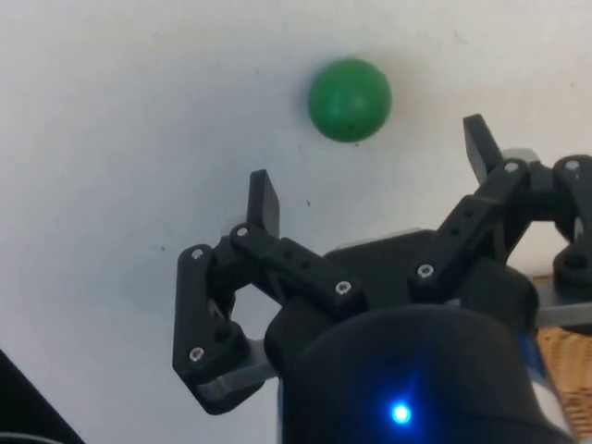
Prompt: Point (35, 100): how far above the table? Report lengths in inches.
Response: 0.0in

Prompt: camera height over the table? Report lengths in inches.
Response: 11.5in

